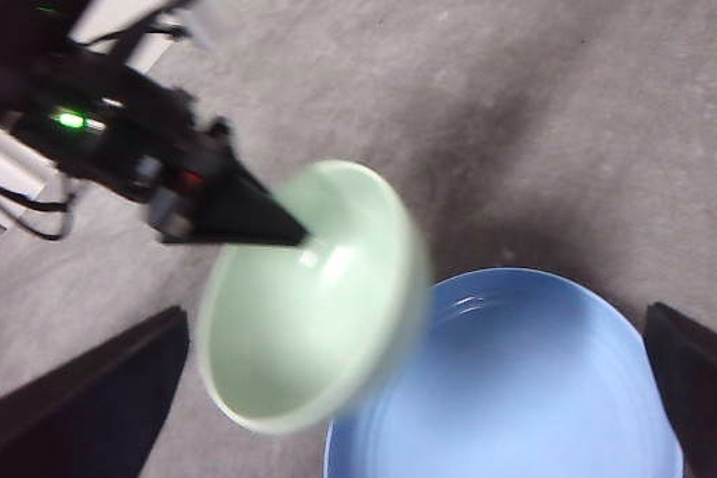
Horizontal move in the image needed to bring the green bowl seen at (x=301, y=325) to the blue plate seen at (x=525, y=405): right.
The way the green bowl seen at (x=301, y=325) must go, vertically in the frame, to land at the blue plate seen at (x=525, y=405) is down.
